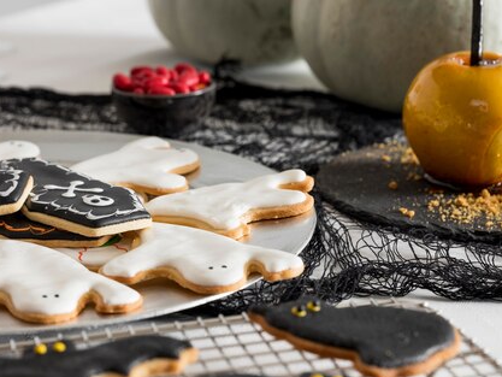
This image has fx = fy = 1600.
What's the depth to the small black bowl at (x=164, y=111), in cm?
I'd say 98.7 cm.

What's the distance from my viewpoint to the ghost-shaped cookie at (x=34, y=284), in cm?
72.2 cm, roughly.

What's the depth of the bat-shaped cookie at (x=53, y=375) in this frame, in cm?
About 63.4 cm.

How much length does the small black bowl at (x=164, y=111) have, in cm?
around 5.7 cm

